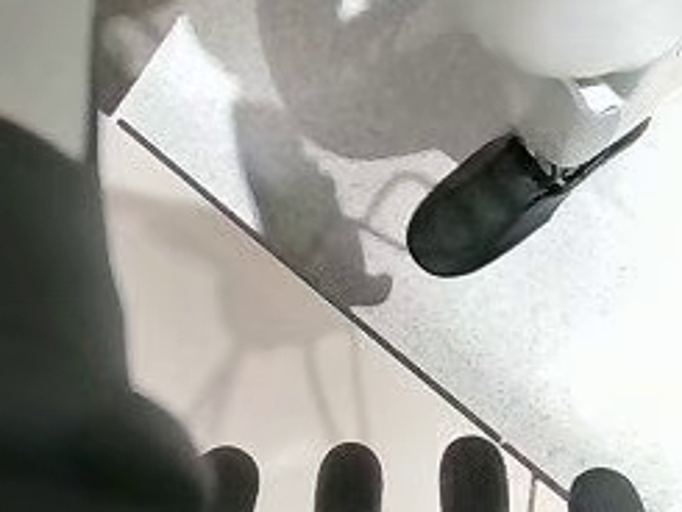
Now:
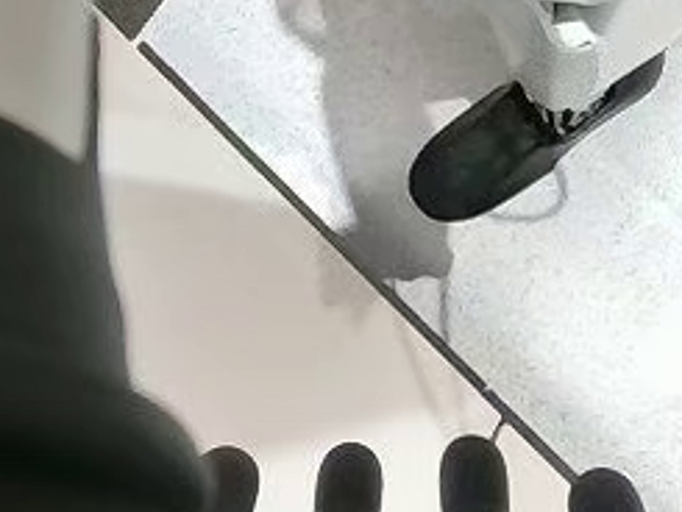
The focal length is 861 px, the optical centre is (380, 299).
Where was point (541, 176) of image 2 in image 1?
[539, 226]
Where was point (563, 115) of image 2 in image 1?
[566, 169]
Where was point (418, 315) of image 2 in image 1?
[427, 372]
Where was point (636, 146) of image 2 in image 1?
[628, 188]
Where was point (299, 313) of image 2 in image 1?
[333, 392]
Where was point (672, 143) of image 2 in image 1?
[666, 183]
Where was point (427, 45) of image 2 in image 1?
[414, 104]
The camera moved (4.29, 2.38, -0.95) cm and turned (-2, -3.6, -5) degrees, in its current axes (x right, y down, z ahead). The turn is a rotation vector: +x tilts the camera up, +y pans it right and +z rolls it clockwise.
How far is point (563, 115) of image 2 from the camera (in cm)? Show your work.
Same point in image 1: (566, 169)
Lens distortion: small
Corrected for the turn = (566, 169) rotated by (2, 3.6, 5) degrees = (637, 155)
Shift in x = 637 - 563 = 74 px
Pixels from centre = 637 - 380 = 257 px
Depth = (focal length × move right - pixels from centre × move ahead) / shift = (861 × 4.29 - 257 × (-0.95)) / 74 = (3693.69 - (-244.15)) / 74 = 3937.84 / 74 = 53.2 cm
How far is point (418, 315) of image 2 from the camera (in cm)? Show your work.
Same point in image 1: (427, 372)
Lens distortion: small
Corrected for the turn = (427, 372) rotated by (2, 3.6, 5) degrees = (476, 348)
Shift in x = 476 - 418 = 58 px
Pixels from centre = 476 - 380 = 96 px
Depth = (focal length × move right - pixels from centre × move ahead) / shift = (861 × 4.29 - 96 × (-0.95)) / 58 = (3693.69 - (-91.2)) / 58 = 3784.89 / 58 = 65.3 cm
